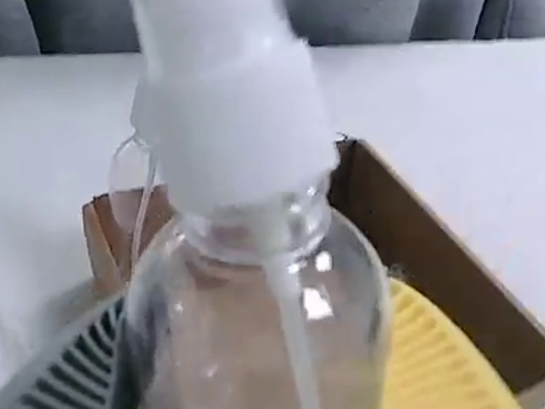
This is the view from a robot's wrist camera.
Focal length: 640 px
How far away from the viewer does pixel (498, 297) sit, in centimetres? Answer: 26.6
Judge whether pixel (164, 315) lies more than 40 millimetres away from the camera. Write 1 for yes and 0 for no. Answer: 1
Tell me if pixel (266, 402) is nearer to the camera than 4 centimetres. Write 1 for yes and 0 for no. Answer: 0
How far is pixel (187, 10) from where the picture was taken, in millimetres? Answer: 65
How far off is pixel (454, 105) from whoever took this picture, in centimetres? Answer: 41.1
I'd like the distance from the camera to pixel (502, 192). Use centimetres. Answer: 36.7
